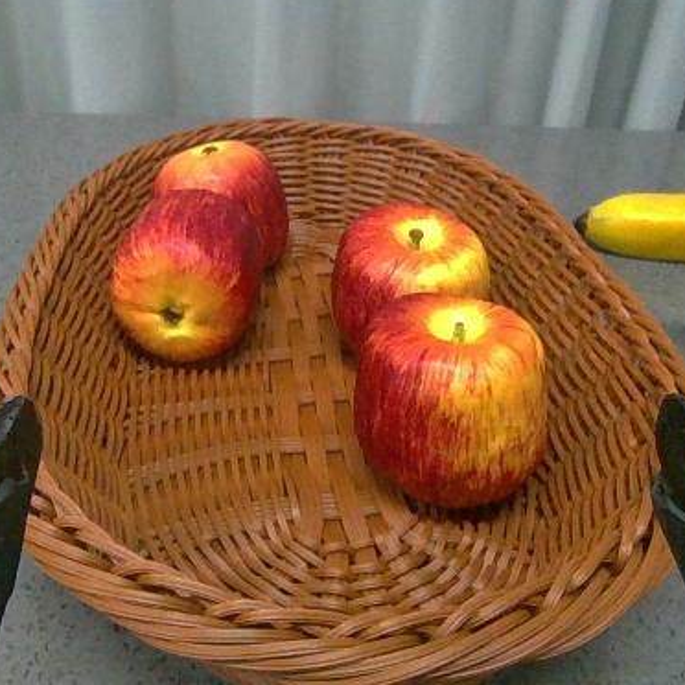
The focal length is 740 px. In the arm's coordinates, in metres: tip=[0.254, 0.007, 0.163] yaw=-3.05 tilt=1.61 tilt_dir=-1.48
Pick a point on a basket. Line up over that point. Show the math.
Basket: pixel (290, 612)
Going straight down, the gripper lands: below the picture
Offset right in the picture ≈ -0.003 m
Offset up in the picture ≈ 0.025 m
Picture right, in the arm's axes = (cos(yaw), sin(yaw)) = (cos(-3.05), sin(-3.05)) = (-0.996, -0.091)
Picture up, in the arm's axes = (-sin(yaw), cos(yaw)) = (0.091, -0.996)
Move = offset right × picture right + offset up × picture up = -0.003 × (-0.996, -0.091) + 0.025 × (0.091, -0.996) = (0.005, -0.025) m
Target = tip + move = (0.254, 0.007) + (0.005, -0.025) = (0.259, -0.018) m
Length of the move = √(0.005² + (-0.025)²) = 0.025 m
Already lined up (within 0.02 m)? 0.025 ≥ 0.02, so no
